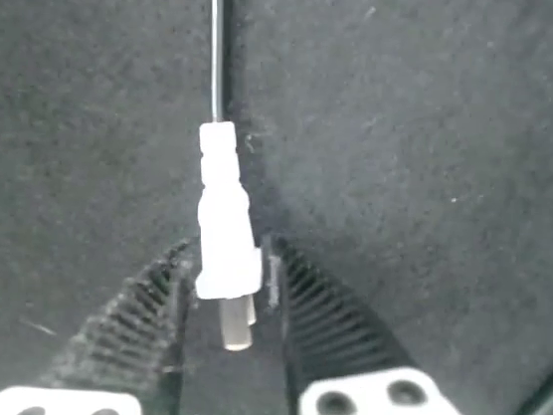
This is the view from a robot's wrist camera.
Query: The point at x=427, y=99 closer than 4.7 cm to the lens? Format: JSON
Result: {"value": false}
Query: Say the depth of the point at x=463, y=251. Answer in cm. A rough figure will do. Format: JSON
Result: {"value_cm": 12}
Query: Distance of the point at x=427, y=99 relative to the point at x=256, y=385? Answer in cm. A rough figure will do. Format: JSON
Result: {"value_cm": 9}
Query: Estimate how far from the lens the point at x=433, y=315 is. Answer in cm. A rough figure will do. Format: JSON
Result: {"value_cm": 13}
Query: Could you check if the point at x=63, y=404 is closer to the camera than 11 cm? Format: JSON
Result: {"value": true}
